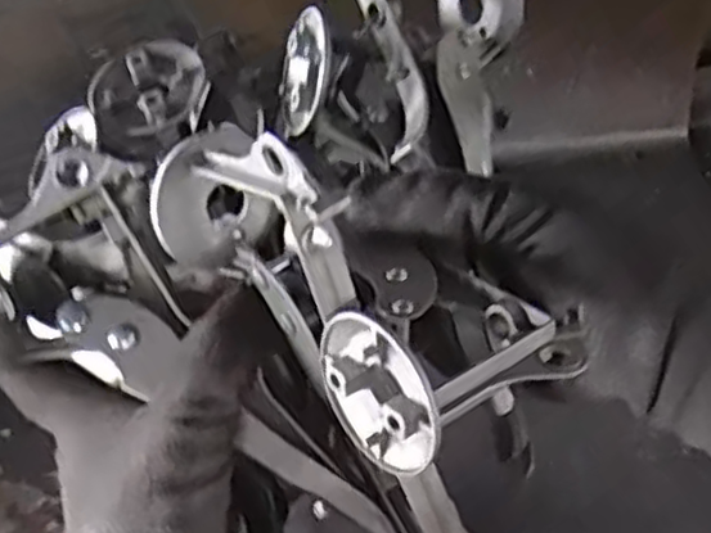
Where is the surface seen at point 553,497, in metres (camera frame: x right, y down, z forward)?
(0.095, 0.110, 0.417)

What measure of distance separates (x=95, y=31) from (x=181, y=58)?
14.66 inches

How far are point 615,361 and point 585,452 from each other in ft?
0.516

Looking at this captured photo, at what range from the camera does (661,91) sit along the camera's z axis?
521 millimetres

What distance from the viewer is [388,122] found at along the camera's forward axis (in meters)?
0.319

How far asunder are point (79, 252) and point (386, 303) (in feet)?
0.395

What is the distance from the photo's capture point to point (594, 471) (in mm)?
417

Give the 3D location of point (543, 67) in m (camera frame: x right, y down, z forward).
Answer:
(0.108, -0.115, 0.498)

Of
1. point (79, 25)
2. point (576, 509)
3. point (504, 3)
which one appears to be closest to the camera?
point (504, 3)

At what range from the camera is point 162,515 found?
25.7 cm

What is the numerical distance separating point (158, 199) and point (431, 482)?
12.2 centimetres

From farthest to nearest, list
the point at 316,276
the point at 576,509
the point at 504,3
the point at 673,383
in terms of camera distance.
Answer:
the point at 576,509 > the point at 504,3 > the point at 673,383 > the point at 316,276

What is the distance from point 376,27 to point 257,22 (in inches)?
3.57

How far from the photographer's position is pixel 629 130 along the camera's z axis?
0.553 metres

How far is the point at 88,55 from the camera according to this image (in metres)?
0.663

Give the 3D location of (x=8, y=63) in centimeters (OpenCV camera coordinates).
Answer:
(-25.8, -15.2, 67.2)

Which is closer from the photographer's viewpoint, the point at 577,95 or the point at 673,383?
the point at 673,383

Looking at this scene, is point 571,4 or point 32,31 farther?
point 32,31

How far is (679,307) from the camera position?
0.871 feet

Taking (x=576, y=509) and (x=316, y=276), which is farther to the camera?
(x=576, y=509)

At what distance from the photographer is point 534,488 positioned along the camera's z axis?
16.59 inches

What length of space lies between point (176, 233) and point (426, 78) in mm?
103

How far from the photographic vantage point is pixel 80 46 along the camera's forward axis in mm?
670
